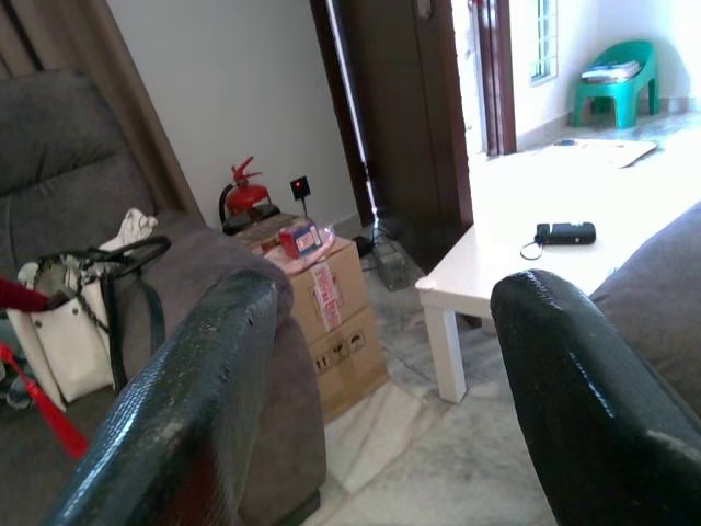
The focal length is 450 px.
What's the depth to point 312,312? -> Approximately 99.4 centimeters.
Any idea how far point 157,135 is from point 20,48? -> Approximately 36.0 centimeters.
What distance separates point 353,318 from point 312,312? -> Approximately 12.0 centimeters.
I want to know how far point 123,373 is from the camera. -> Approximately 67.1 centimeters.
